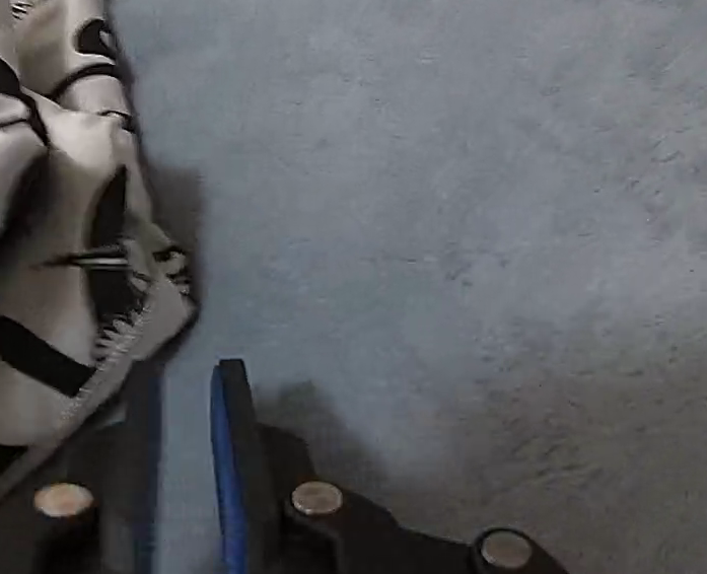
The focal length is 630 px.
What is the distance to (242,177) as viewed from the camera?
19.0 centimetres

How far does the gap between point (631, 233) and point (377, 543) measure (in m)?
0.107

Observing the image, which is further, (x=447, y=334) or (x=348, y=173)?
(x=348, y=173)

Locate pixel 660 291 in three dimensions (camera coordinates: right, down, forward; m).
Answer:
(0.075, 0.003, 0.138)

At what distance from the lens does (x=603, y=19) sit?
177 mm

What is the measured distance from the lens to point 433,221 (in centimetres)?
16.5

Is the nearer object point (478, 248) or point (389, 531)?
point (389, 531)

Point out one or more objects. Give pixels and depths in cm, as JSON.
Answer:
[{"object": "blue-grey cover", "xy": [586, 125], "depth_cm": 16.3}]

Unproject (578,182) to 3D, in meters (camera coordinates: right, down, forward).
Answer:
(0.061, -0.026, 0.157)

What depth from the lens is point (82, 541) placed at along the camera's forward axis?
2.80 inches

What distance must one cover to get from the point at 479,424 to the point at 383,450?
2.3cm

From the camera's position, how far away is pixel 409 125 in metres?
0.182

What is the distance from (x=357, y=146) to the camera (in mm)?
184

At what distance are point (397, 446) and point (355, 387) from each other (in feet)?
0.061

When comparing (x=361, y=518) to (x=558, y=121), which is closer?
(x=361, y=518)

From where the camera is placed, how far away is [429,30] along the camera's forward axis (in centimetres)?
19.5

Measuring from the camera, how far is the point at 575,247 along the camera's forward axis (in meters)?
0.150

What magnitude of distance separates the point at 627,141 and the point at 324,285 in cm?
9.3
